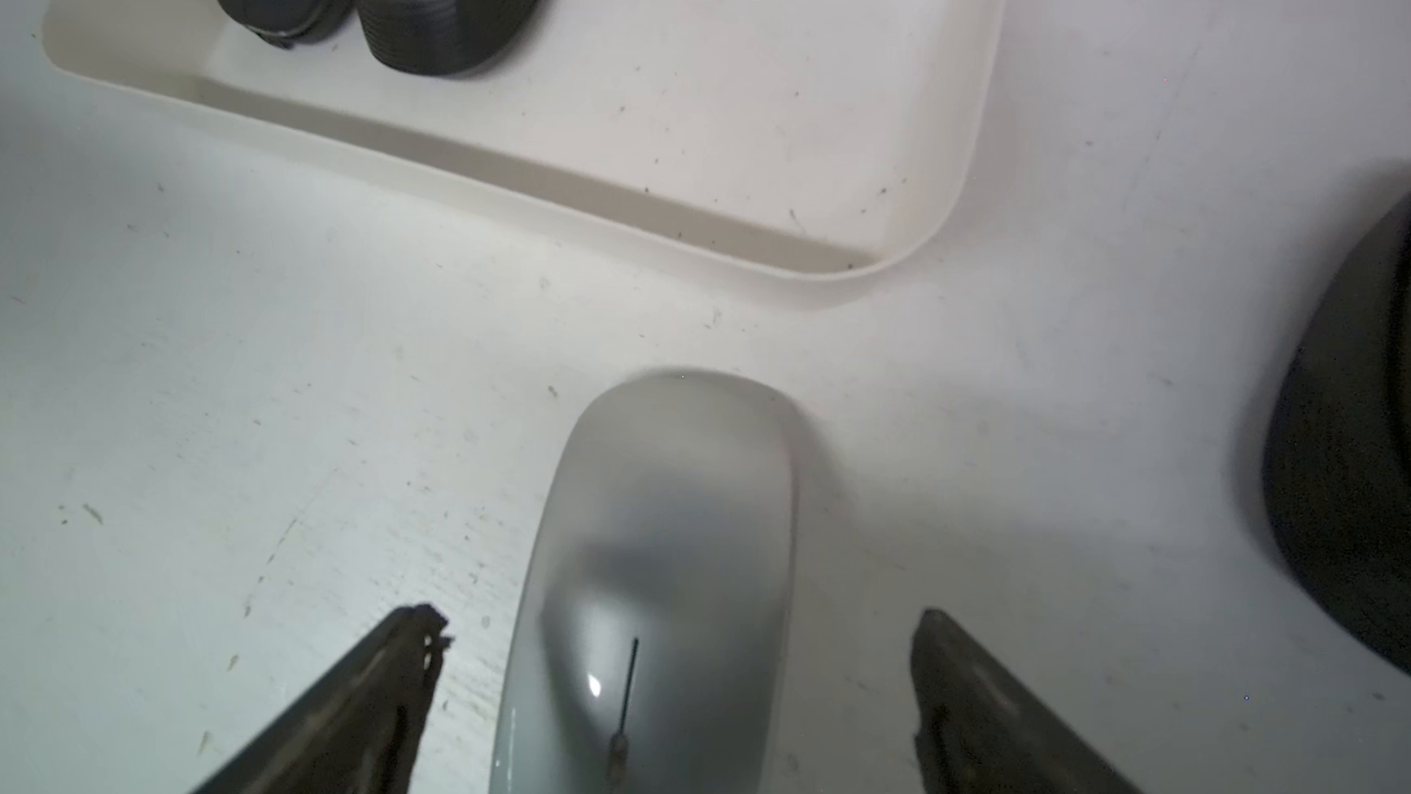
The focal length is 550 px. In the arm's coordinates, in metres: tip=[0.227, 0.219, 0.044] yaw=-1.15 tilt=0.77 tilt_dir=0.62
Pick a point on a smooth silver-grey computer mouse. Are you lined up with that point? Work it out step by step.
Smooth silver-grey computer mouse: at (643, 677)
Going straight down, the gripper lands at: (668, 626)
Gap right in the image: about -0.005 m
Gap up in the image: about -0.008 m
Image right, in the arm's axes = (cos(yaw), sin(yaw)) = (cos(-1.15), sin(-1.15)) = (0.408, -0.913)
Image up, in the arm's axes = (-sin(yaw), cos(yaw)) = (0.913, 0.408)
Move = gap right * image right + gap up * image up = -0.005 * (0.408, -0.913) + (-0.008) * (0.913, 0.408) = (-0.009, 0.001) m
Goal = tip + move = (0.227, 0.219) + (-0.009, 0.001) = (0.218, 0.220) m
Length of the move = sqrt((-0.009)^2 + 0.001^2) = 0.009 m
Lined up (within 0.02 m)? 0.009 < 0.02, so yes
